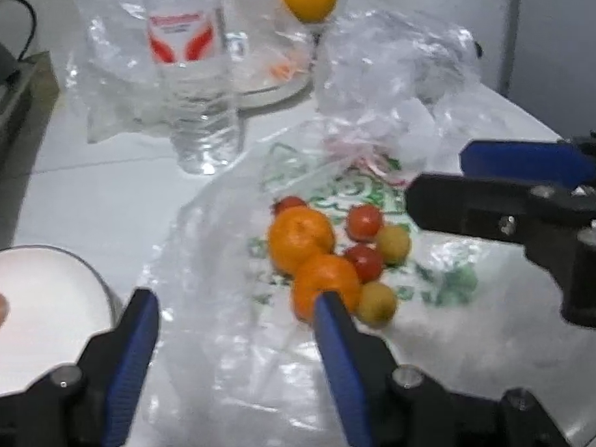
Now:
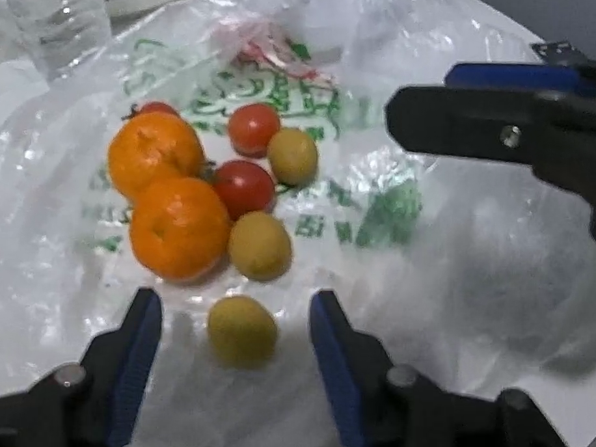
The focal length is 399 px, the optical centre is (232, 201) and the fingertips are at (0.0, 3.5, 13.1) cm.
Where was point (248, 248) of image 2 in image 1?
[367, 305]
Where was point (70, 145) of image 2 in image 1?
[228, 222]
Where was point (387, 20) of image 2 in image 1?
[456, 140]
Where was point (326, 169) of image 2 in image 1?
[413, 254]
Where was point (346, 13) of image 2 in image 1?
[430, 137]
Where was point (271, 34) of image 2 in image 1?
[375, 150]
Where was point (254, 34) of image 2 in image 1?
[364, 150]
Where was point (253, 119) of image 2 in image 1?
[366, 216]
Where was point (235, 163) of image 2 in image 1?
[358, 247]
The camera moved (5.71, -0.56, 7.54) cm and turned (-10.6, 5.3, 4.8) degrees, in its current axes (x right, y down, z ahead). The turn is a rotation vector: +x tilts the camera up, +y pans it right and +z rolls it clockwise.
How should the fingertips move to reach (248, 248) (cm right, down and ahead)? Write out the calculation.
In image 1: (367, 305)
Lens distortion: too large to triangulate
Depth by eye: about 15.0 cm
Right of the camera = (x - centre x) * depth / focal length = (248 - 232) * 15.0 / 399 = 0.6 cm
Down from the camera = (y - centre y) * depth / focal length = (248 - 201) * 15.0 / 399 = 1.8 cm
Offset = (right, down, depth) - fingertips = (0.6, 1.8, 15.0) - (0.0, 3.5, 13.1) = (0.6, -1.7, 1.9) cm
Between the fingers? no
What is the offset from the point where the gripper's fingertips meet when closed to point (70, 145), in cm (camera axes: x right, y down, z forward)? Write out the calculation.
In image 1: (228, 222)
Lens distortion: too large to triangulate
Depth by eye: about 19.9 cm
Right of the camera: about -8.6 cm
Down from the camera: about -3.0 cm
Offset = (right, down, depth) - fingertips = (-8.6, -3.0, 19.9) - (0.0, 3.5, 13.1) = (-8.6, -6.5, 6.8) cm
Between the fingers? no
